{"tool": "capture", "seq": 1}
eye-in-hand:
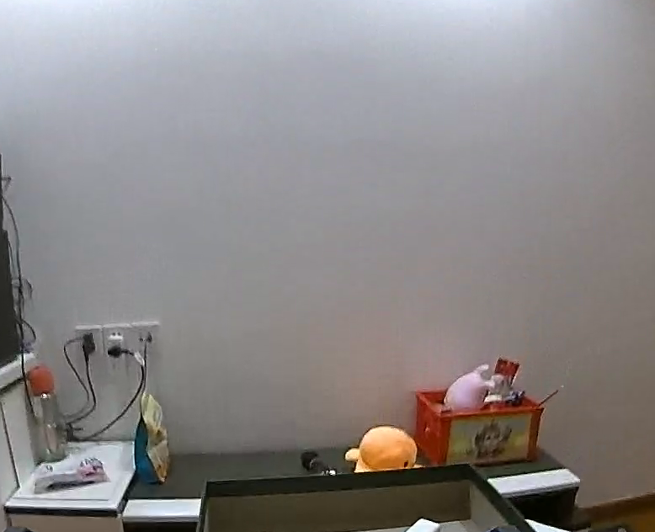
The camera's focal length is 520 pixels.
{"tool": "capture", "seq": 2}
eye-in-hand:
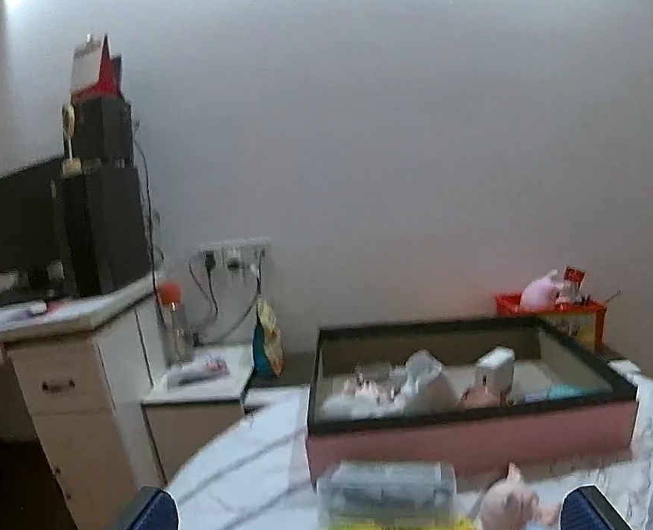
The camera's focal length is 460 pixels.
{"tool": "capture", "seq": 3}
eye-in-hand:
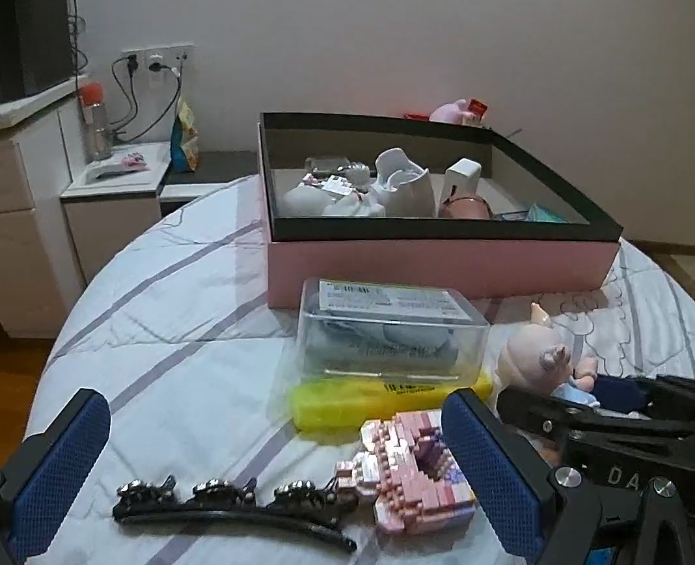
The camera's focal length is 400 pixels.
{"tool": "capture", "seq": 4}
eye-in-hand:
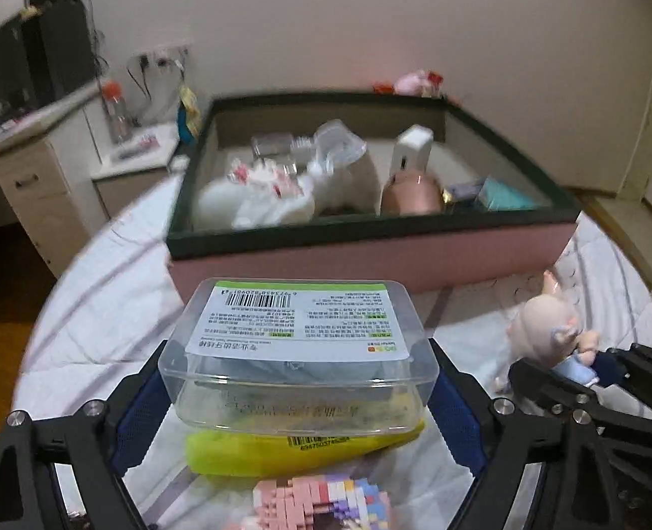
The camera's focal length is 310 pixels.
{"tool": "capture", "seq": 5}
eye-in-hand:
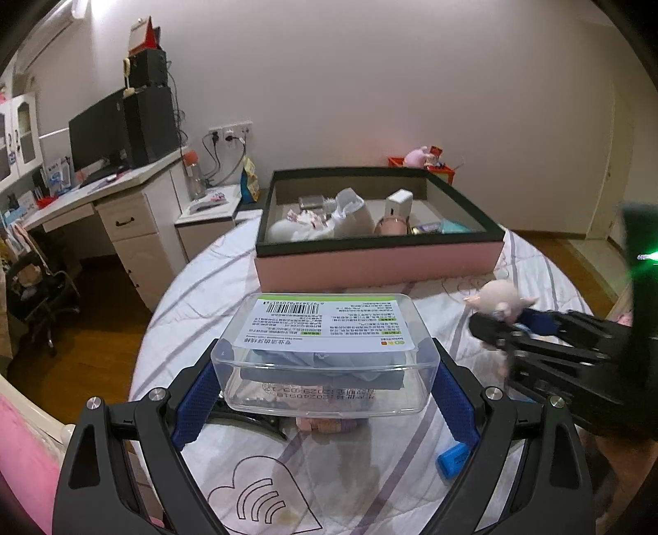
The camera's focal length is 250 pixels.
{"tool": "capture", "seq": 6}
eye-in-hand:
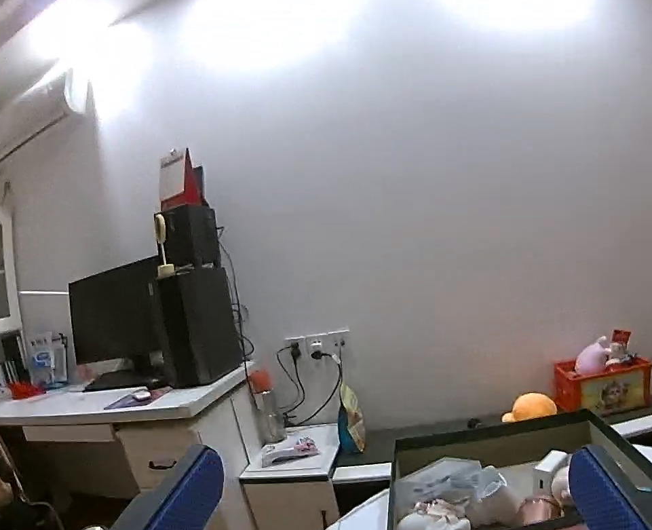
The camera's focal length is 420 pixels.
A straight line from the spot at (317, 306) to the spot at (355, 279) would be 17 centimeters long.
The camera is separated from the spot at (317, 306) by 153 centimeters.
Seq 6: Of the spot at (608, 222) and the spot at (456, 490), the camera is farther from the spot at (608, 222).
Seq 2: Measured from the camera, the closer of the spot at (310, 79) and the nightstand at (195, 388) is the nightstand at (195, 388).
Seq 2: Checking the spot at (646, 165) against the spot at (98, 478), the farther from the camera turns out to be the spot at (646, 165).
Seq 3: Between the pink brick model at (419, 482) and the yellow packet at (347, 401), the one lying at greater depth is the yellow packet.
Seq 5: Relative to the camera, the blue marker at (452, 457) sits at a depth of 11 centimeters.
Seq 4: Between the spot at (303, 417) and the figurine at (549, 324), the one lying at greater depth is the figurine at (549, 324).
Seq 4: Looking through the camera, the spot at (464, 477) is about 11 centimeters away.
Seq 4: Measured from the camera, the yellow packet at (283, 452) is 11 centimeters away.
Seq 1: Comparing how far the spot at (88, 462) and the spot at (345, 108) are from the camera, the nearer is the spot at (88, 462).
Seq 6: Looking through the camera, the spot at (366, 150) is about 150 centimeters away.
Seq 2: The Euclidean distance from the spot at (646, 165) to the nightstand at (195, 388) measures 174 centimeters.
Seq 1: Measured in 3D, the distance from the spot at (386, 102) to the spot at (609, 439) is 138 centimeters.
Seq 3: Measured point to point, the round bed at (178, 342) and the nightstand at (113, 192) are 94 centimeters apart.
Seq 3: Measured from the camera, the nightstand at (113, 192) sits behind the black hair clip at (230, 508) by 80 centimeters.
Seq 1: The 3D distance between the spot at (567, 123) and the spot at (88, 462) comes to 177 centimeters.
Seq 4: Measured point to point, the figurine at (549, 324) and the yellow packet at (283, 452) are 13 centimeters apart.
